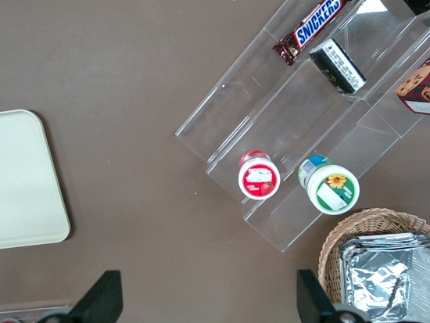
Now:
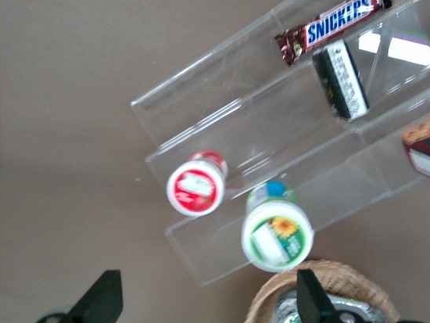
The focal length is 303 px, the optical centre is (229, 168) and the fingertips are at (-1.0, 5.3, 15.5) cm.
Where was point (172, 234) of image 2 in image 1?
[250, 218]
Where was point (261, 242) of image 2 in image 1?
[325, 196]
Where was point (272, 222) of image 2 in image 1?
[327, 181]
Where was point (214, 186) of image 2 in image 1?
[272, 172]
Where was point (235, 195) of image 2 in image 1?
[286, 176]
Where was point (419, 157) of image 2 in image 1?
[413, 103]
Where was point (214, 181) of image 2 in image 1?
[271, 169]
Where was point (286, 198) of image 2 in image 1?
[328, 162]
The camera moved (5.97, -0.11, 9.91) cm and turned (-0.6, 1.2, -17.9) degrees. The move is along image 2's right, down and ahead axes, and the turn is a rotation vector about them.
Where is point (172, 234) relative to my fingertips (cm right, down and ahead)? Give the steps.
Same point in image 1: (250, 218)
Lens distortion: small
Corrected for the turn = (250, 218) rotated by (0.6, -1.2, 17.9) degrees = (228, 218)
Parallax in x = 228 - 172 = 56 px
Pixels from centre = 228 - 229 = -1 px
Depth = (focal length · move right - pixels from centre · move ahead) / parallax = (303 · 5.97 - (-1) · 9.91) / 56 = (1808.91 - (-9.91)) / 56 = 1818.82 / 56 = 32.5 cm
Right of the camera = (x - centre x) · depth / focal length = (172 - 229) · 32.5 / 303 = -6.1 cm
Down from the camera = (y - centre y) · depth / focal length = (234 - 168) · 32.5 / 303 = 7.1 cm
From the fingertips = (right, down, depth) - fingertips = (-6.1, 7.1, 32.5) - (-1.0, 5.3, 15.5) = (-5.1, 1.8, 17.0) cm
If I closed now, would that point be between the fingertips? no
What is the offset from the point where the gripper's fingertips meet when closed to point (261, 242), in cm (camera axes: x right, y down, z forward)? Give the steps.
Same point in image 1: (325, 196)
Lens distortion: small
Corrected for the turn = (325, 196) rotated by (0.6, -1.2, 17.9) degrees = (305, 220)
Parallax in x = 305 - 261 = 44 px
Pixels from centre = 305 - 229 = 76 px
Depth = (focal length · move right - pixels from centre · move ahead) / parallax = (303 · 5.97 - 76 · 9.91) / 44 = (1808.91 - 753.16) / 44 = 1055.75 / 44 = 24.0 cm
Right of the camera = (x - centre x) · depth / focal length = (261 - 229) · 24.0 / 303 = 2.5 cm
Down from the camera = (y - centre y) · depth / focal length = (242 - 168) · 24.0 / 303 = 5.9 cm
From the fingertips = (right, down, depth) - fingertips = (2.5, 5.9, 24.0) - (-1.0, 5.3, 15.5) = (3.5, 0.6, 8.5) cm
If I closed now, would that point be between the fingertips? no
